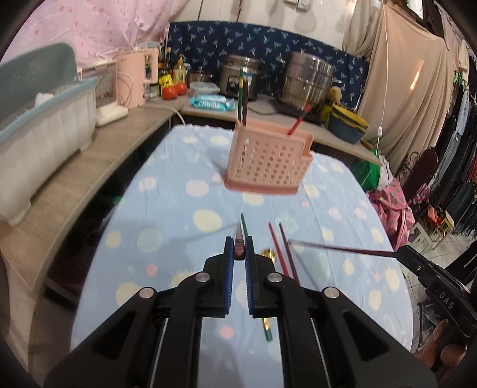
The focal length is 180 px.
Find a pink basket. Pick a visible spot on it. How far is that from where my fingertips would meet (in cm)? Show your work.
Where the fingertips would meet: at (238, 241), depth ≈ 13.1 cm
Pink basket: at (269, 161), depth ≈ 37.0 cm
Ahead = object depth - fingertip depth = 37.0 - 13.1 = 23.9 cm
Right of the fingertips ≈ 6.2 cm
Down from the fingertips ≈ -10.2 cm
Straight-line distance = √(ahead² + right² + down²) = √(23.9² + 6.2² + (-10.2)²) = 26.7 cm
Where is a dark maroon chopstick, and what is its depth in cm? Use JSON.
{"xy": [287, 247], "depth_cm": 32.5}
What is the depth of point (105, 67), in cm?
36.3
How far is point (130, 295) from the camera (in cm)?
20.1
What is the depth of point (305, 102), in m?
0.85
